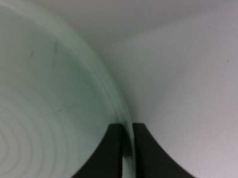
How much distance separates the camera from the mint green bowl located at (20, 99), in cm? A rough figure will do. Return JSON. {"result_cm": 13}
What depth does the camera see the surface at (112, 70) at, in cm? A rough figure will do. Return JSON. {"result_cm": 13}
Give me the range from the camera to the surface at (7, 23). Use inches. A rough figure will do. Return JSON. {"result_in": 5}
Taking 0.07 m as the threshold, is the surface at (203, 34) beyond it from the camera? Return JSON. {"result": true}
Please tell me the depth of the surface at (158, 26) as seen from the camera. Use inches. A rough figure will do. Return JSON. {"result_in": 5}
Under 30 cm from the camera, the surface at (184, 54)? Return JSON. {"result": true}
